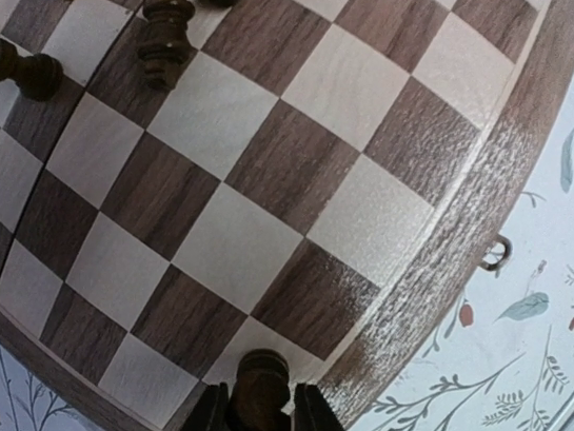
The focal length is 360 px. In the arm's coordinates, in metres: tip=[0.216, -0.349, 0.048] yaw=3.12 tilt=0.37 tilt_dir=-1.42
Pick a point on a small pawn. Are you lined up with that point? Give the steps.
Small pawn: pixel (36, 74)
Where the gripper would land: (262, 399)
Gap right in the picture ≈ -0.075 m
Gap up in the picture ≈ 0.099 m
Picture right, in the arm's axes = (cos(yaw), sin(yaw)) = (cos(3.12), sin(3.12)) = (-1.000, 0.022)
Picture up, in the arm's axes = (-sin(yaw), cos(yaw)) = (-0.022, -1.000)
Move = gap right × picture right + gap up × picture up = -0.075 × (-1.000, 0.022) + 0.099 × (-0.022, -1.000) = (0.073, -0.101) m
Goal = tip + move = (0.216, -0.349) + (0.073, -0.101) = (0.289, -0.450) m
Length of the move = √(0.073² + (-0.101)²) = 0.125 m
Lined up (within 0.02 m)? 0.125 ≥ 0.02, so no
